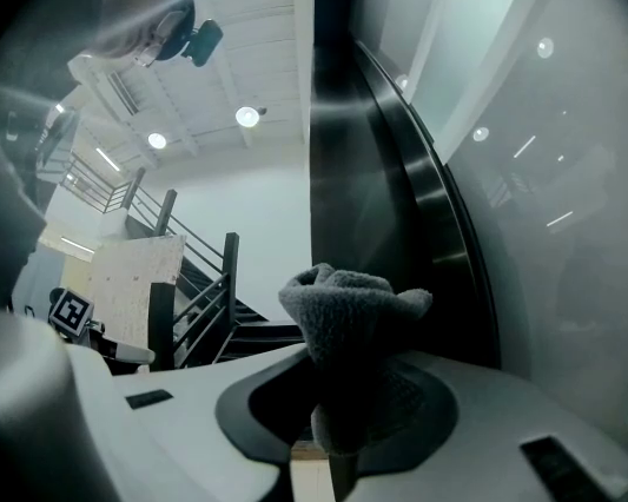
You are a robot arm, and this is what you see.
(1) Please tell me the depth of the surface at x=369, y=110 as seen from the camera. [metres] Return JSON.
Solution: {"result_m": 0.413}
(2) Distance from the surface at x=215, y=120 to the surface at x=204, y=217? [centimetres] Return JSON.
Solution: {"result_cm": 262.5}
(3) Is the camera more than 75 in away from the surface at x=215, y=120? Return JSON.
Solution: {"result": true}
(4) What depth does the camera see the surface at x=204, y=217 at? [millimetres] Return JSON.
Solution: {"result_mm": 3574}
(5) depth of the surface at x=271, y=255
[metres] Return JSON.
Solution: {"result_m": 3.426}
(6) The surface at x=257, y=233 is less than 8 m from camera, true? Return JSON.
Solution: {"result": true}
